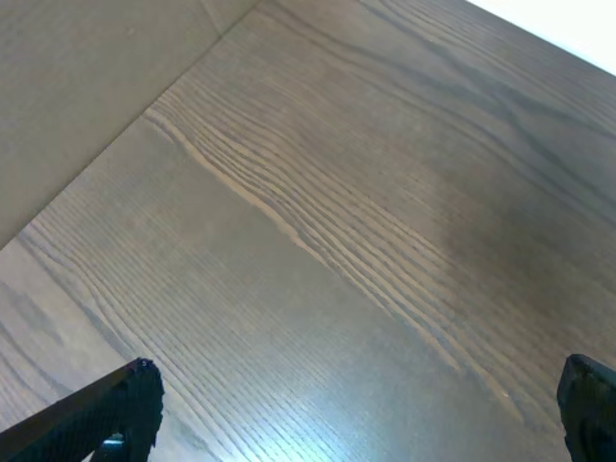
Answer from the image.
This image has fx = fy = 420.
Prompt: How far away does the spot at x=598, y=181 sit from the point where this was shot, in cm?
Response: 38.2 centimetres

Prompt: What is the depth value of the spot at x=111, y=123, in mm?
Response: 499 millimetres

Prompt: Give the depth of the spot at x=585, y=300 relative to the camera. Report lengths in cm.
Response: 35.1 centimetres

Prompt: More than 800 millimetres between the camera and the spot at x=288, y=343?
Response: No

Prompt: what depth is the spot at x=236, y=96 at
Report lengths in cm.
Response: 49.8 centimetres

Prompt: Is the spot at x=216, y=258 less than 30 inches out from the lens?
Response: Yes

